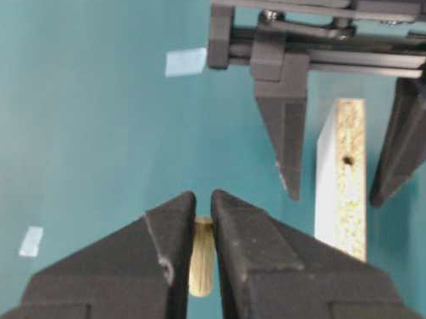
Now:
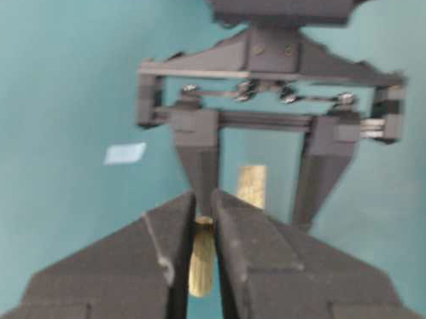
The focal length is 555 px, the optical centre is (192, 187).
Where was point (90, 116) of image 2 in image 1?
[140, 13]
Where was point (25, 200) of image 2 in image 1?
[82, 127]
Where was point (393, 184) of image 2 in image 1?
out of view
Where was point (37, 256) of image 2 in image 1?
[105, 195]
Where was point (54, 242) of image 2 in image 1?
[121, 178]
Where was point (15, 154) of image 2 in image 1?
[62, 68]
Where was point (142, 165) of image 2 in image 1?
[208, 77]
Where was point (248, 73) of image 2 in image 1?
[367, 13]
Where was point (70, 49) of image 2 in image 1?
out of view
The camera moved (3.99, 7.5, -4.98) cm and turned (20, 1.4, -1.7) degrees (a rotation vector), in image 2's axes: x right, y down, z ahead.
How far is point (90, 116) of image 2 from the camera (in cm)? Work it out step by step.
In image 1: (140, 13)
Lens distortion: small
With the camera's turn undone = (140, 13) rotated by (-20, -1.4, 1.7) degrees = (131, 210)
Parallax in y = 210 − 116 = 94 px
Pixels from centre = 210 − 187 = 23 px
Depth = (focal length × move down − pixels from centre × move ahead) / parallax = (555 × 7.5 − 23 × (-4.98)) / 94 = (4162.5 − (-114.54)) / 94 = 4277.04 / 94 = 45.5 cm
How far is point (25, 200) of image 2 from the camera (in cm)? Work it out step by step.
In image 1: (82, 127)
Lens distortion: small
With the camera's turn undone = (82, 127) rotated by (-20, -1.4, 1.7) degrees = (64, 320)
Parallax in y = 320 − 200 = 120 px
Pixels from centre = 320 − 187 = 133 px
Depth = (focal length × move down − pixels from centre × move ahead) / parallax = (555 × 7.5 − 133 × (-4.98)) / 120 = (4162.5 − (-662.34)) / 120 = 4824.84 / 120 = 40.2 cm
